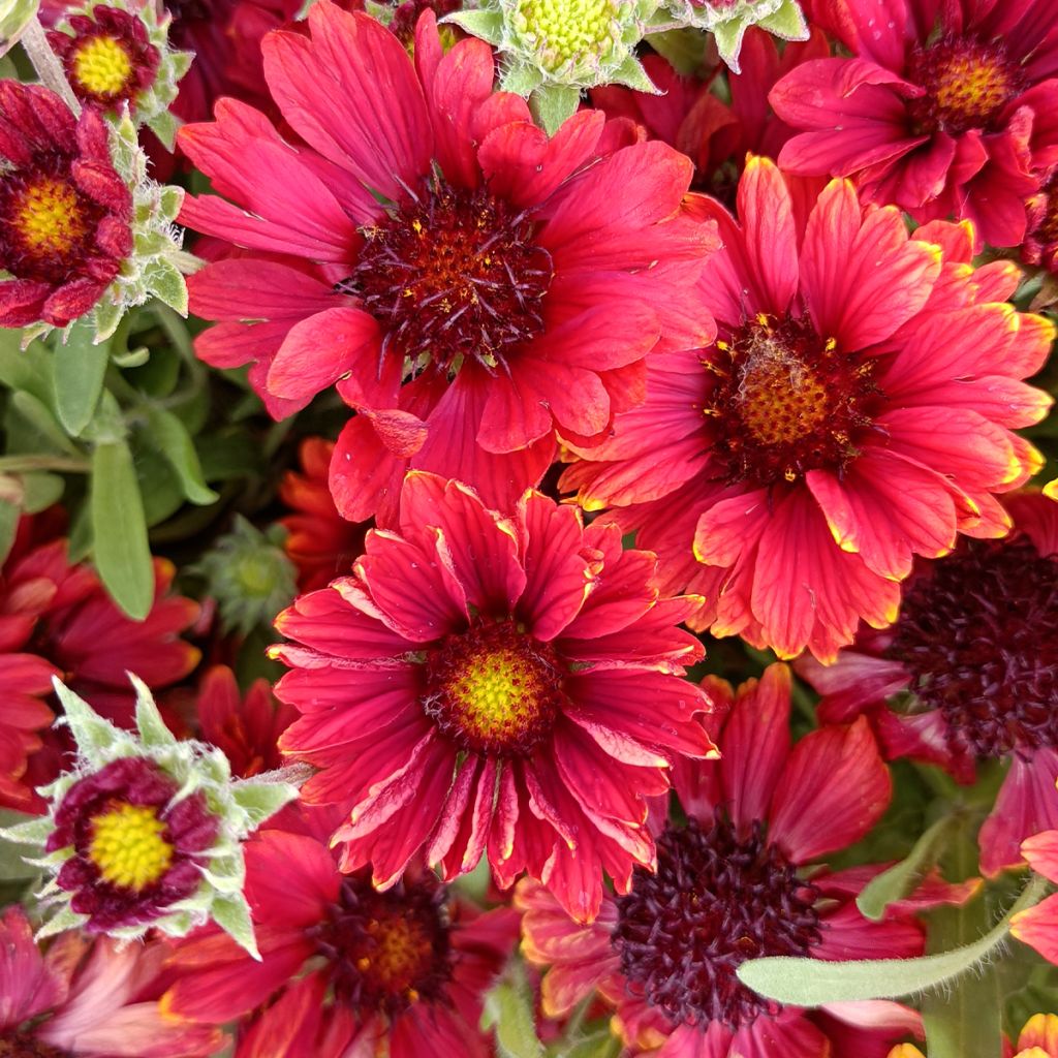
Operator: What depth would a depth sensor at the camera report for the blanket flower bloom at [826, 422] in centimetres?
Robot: 26.0
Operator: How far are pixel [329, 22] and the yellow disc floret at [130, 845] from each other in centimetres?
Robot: 11.7
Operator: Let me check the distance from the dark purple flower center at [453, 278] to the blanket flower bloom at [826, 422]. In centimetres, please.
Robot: 6.1
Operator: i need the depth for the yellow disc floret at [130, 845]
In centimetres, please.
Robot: 22.8
